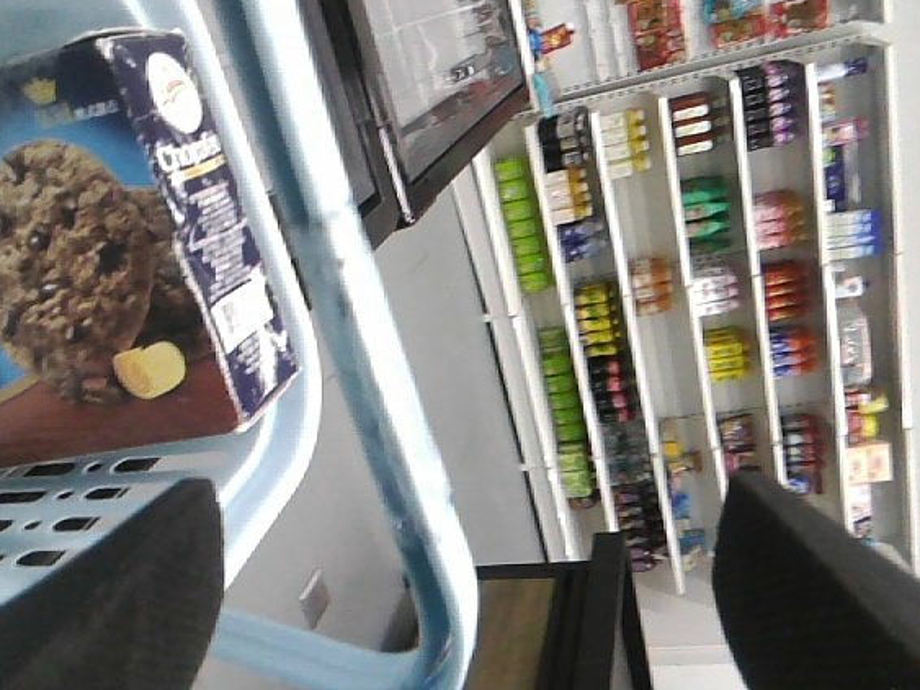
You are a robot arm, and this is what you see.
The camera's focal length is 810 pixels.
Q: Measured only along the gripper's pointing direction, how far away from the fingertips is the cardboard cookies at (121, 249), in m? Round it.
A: 0.13 m.
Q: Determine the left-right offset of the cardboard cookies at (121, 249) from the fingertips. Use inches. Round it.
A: Left: 4 in.
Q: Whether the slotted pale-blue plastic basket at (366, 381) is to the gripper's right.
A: Nope.
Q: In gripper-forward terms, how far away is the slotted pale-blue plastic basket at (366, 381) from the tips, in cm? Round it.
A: 3 cm.
